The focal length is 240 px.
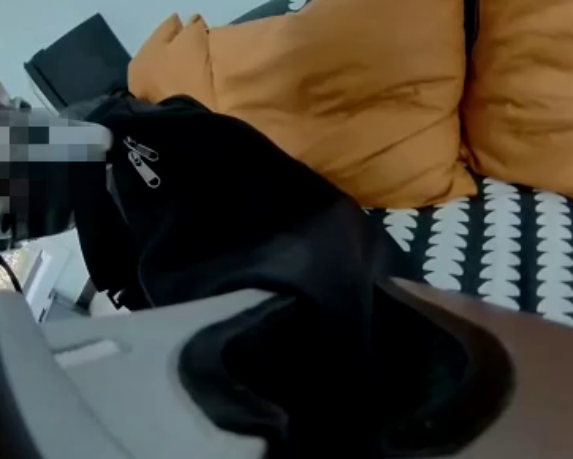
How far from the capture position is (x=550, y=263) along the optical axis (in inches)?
7.03

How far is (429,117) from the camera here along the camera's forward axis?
0.254 m

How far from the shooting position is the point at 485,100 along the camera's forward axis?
21.1 cm

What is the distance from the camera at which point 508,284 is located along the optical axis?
20.4cm

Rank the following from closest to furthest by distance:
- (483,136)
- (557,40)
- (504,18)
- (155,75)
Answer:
(557,40) < (504,18) < (483,136) < (155,75)

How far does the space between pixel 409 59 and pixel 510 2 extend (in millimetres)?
150

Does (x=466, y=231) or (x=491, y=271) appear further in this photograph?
(x=466, y=231)

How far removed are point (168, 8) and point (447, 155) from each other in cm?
90.8

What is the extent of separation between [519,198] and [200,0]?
34.11 inches

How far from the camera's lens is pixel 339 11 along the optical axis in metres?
0.231

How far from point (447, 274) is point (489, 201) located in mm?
115

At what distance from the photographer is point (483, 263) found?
22.8cm

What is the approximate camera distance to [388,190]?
1.002ft

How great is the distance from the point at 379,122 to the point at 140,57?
865 mm

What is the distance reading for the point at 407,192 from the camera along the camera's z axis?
29.5 centimetres

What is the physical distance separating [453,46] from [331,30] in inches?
6.76

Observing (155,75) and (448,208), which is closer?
(448,208)

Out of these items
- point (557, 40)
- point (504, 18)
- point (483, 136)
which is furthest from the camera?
point (483, 136)

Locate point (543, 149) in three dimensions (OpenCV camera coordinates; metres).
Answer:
(0.307, -0.076, 0.174)

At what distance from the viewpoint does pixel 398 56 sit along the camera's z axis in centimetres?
22.3

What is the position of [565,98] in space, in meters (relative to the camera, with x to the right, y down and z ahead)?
(0.306, -0.123, 0.123)

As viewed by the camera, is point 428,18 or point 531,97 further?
point 428,18

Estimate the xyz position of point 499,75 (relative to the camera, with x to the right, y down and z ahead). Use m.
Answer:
(0.258, -0.177, 0.176)
